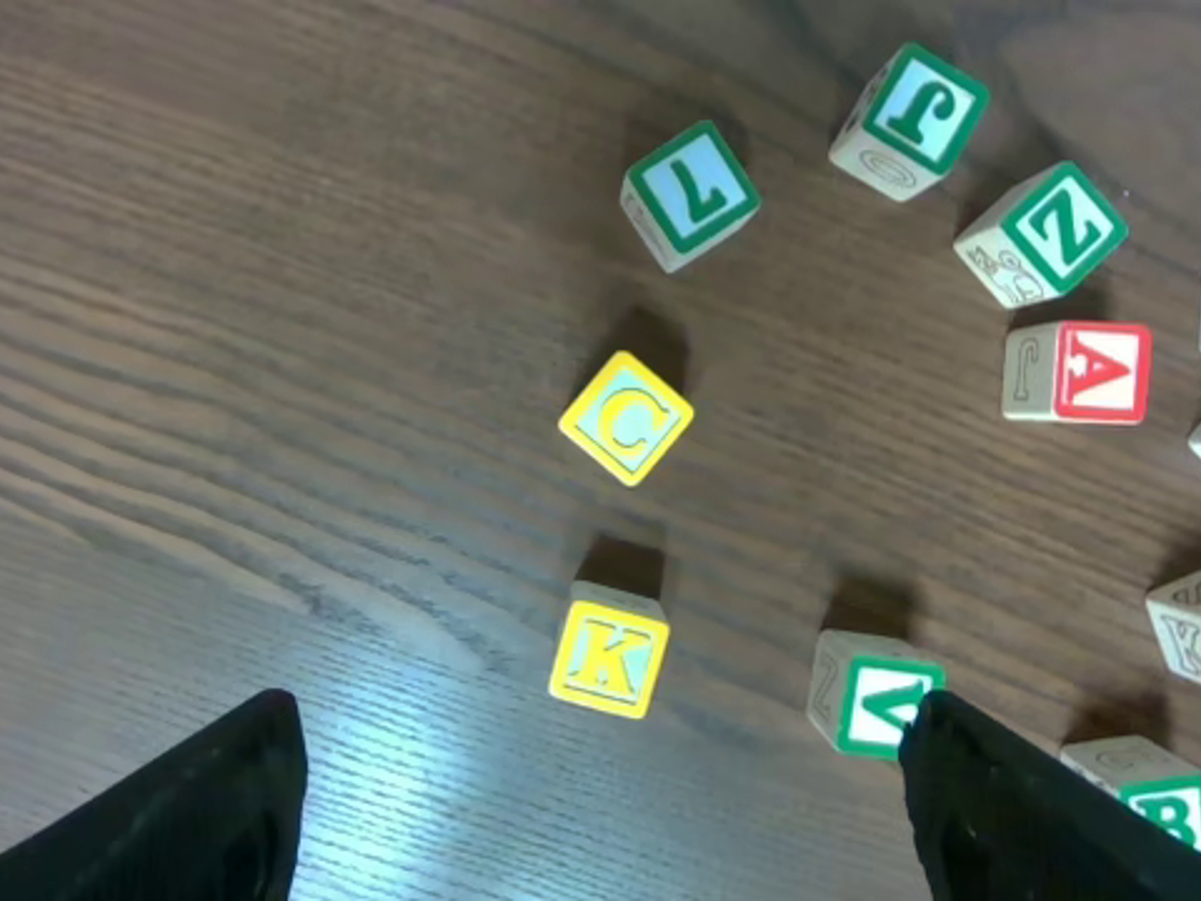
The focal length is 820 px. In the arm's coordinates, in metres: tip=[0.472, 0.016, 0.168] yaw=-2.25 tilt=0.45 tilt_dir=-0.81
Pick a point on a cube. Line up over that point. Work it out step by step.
Cube: pixel (1074, 374)
Going straight down, the gripper lands at: (562, 548)
Gap right in the picture ≈ 0.153 m
Gap up in the picture ≈ 0.057 m
Picture right, in the arm's axes = (cos(yaw), sin(yaw)) = (cos(-2.25), sin(-2.25)) = (-0.628, -0.778)
Picture up, in the arm's axes = (-sin(yaw), cos(yaw)) = (0.778, -0.628)
Move = gap right · picture right + gap up · picture up = 0.153 · (-0.628, -0.778) + 0.057 · (0.778, -0.628) = (-0.052, -0.155) m
Target = tip + move = (0.472, 0.016) + (-0.052, -0.155) = (0.420, -0.139) m
Length of the move = √((-0.052)² + (-0.155)²) = 0.163 m
Already lined up (within 0.02 m)? 0.163 ≥ 0.02, so no
